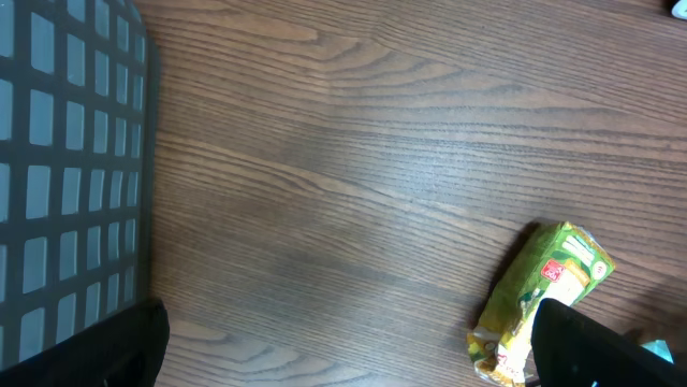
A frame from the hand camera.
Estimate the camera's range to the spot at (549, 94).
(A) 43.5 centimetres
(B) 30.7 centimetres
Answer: B
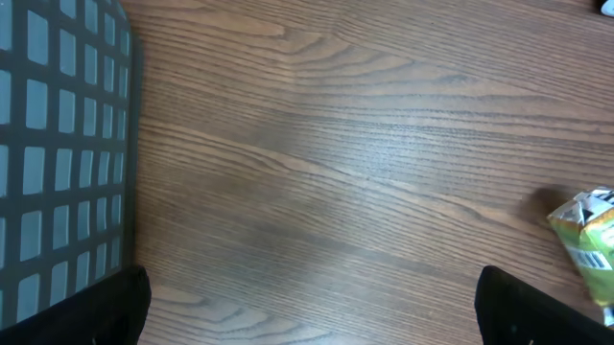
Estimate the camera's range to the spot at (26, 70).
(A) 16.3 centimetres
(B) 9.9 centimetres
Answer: A
